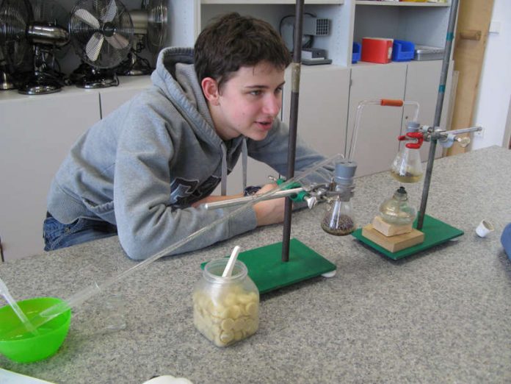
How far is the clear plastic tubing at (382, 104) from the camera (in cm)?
96.4
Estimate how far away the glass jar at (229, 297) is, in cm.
70.6
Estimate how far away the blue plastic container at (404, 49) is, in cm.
307.8
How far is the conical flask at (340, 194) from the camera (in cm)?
83.4
